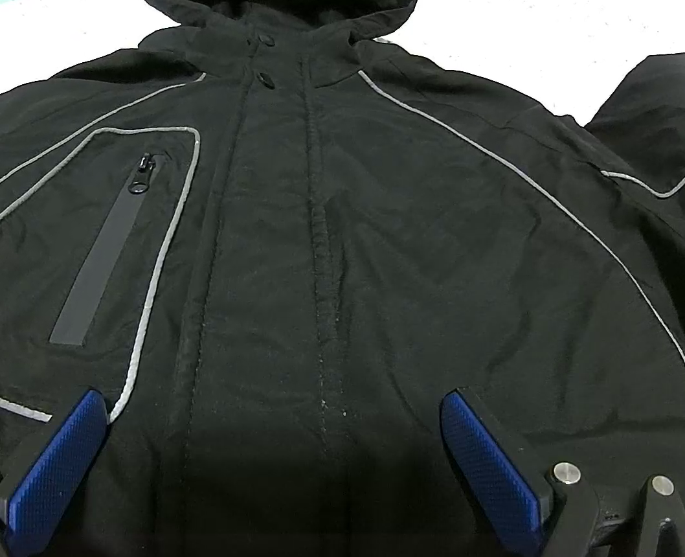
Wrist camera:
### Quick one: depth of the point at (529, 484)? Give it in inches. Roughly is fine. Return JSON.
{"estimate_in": 3}

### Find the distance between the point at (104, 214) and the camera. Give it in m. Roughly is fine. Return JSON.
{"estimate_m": 0.17}

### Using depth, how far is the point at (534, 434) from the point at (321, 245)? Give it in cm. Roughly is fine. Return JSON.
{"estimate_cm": 12}

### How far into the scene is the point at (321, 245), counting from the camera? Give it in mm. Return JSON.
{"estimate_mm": 174}

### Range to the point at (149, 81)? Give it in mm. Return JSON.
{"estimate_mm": 268}

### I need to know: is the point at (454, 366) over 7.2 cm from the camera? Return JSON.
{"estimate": true}

